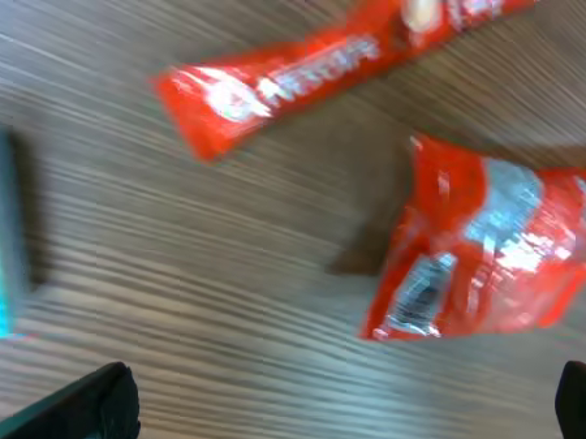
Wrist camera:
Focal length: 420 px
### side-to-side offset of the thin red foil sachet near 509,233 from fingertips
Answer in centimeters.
7.5 cm to the right

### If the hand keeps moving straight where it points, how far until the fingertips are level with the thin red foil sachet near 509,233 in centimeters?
10.3 cm

